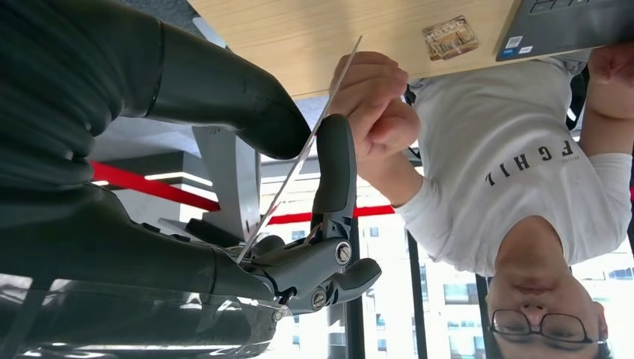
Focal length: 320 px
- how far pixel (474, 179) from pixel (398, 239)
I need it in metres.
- 3.049m.
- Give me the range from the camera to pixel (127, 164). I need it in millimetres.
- 3567mm.
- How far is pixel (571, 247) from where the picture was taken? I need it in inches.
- 21.7in.
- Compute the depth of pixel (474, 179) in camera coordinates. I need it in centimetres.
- 60.3cm.
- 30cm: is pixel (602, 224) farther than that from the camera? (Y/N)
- Y.
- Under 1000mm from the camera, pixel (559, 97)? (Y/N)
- Y.
